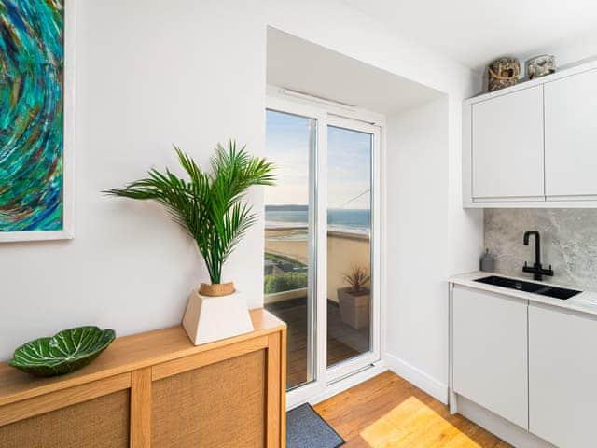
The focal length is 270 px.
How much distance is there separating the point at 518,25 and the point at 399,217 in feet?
4.72

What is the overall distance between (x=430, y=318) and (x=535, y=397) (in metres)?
0.71

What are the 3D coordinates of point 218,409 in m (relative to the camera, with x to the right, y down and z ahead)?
(-0.28, 0.66, 0.97)

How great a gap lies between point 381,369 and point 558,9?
9.03 feet

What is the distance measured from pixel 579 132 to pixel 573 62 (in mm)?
592

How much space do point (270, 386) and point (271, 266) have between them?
93cm

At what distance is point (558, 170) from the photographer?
1666 millimetres

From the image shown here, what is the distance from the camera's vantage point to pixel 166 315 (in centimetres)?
109

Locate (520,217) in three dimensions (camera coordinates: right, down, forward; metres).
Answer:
(1.69, -0.05, 2.08)

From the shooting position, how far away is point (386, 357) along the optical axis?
247cm

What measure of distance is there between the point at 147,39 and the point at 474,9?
1.74 metres

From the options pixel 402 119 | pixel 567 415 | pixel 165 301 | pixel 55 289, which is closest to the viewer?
pixel 55 289

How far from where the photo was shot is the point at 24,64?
2.83ft

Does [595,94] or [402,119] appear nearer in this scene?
[595,94]

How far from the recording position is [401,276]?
7.79ft

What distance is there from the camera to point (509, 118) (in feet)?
6.13

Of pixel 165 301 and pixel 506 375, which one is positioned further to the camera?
pixel 506 375

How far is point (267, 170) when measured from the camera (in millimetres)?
1096

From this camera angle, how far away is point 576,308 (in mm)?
1421

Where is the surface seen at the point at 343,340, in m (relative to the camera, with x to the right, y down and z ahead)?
(0.39, 0.99, 2.32)

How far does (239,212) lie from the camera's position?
3.90ft

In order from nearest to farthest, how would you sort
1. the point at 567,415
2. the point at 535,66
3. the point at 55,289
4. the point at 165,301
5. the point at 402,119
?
the point at 55,289 → the point at 165,301 → the point at 567,415 → the point at 535,66 → the point at 402,119
